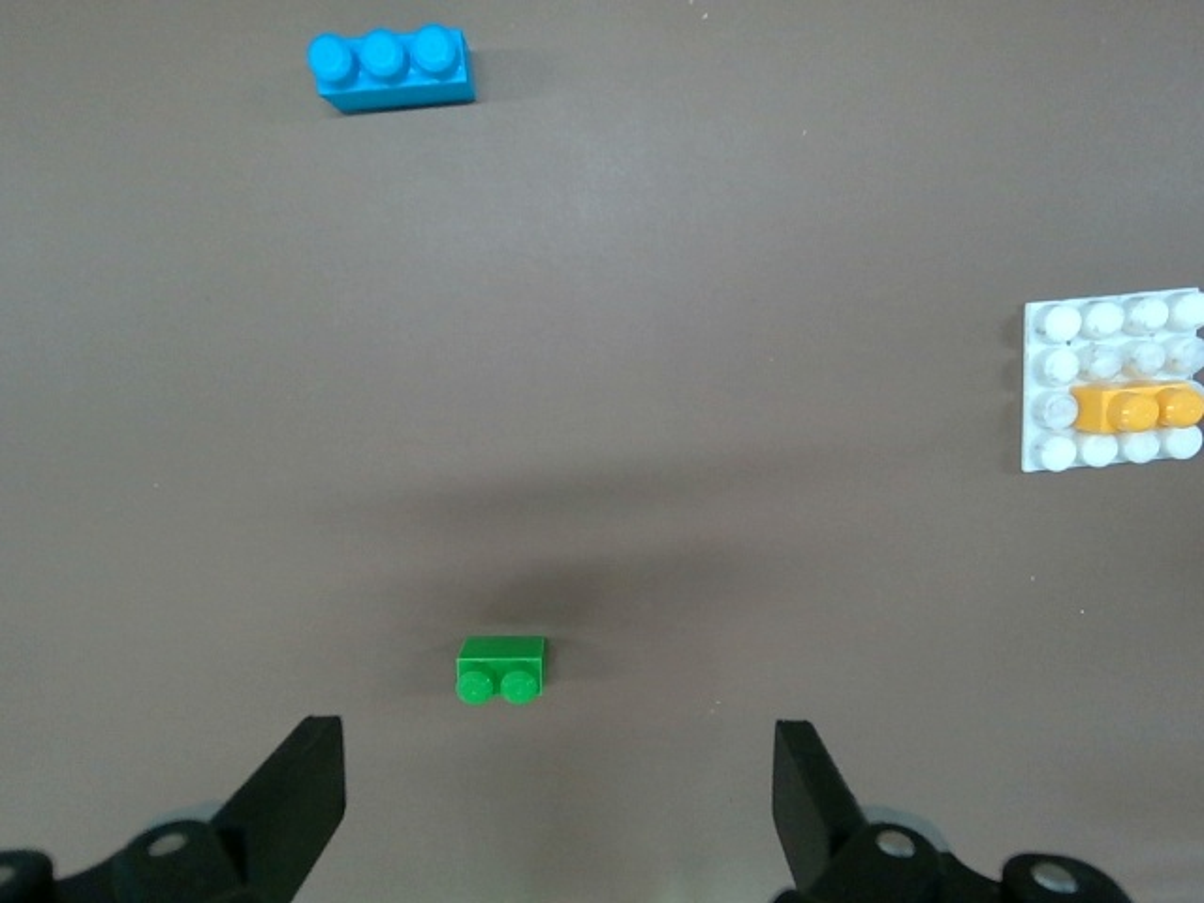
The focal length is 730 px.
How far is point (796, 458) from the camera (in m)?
0.547
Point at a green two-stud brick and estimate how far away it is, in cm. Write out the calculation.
Position in the image: (501, 668)
Opposite edges: (456, 670), (544, 670)
Span in pixels = 544 − 456 = 88 px
Real span ≈ 6.5 cm
Distance = focal length × real span / span in pixels = 730 × 6.5 / 88 = 53.9 cm
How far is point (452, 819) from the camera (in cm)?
60.2
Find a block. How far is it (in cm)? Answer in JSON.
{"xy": [1133, 407], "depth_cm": 51.4}
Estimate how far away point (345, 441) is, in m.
0.536
